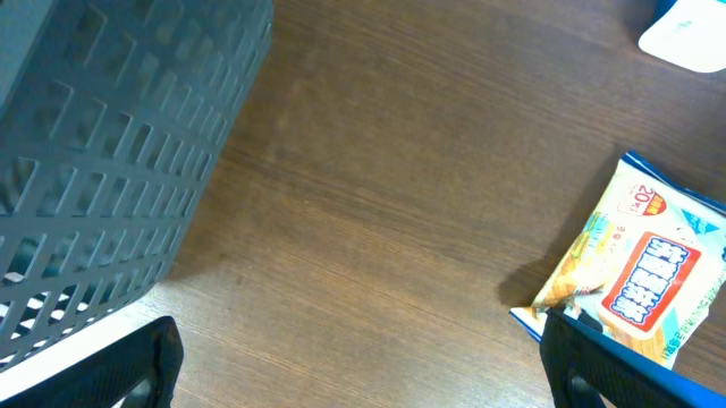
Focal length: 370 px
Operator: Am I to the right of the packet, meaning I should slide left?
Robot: no
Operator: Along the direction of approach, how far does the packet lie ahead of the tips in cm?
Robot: 22.0 centimeters
